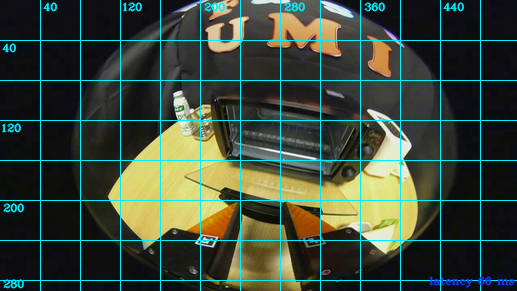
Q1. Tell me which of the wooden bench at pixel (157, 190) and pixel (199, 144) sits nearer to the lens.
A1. Pretty sure it's the wooden bench at pixel (157, 190).

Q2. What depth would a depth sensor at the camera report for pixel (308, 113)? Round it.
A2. Looks like 0.18 m.

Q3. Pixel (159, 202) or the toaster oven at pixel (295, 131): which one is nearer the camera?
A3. That would be pixel (159, 202).

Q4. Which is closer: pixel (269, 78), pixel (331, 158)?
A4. Pixel (331, 158), by the look of it.

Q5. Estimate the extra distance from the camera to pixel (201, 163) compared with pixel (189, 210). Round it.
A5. By about 0.11 m.

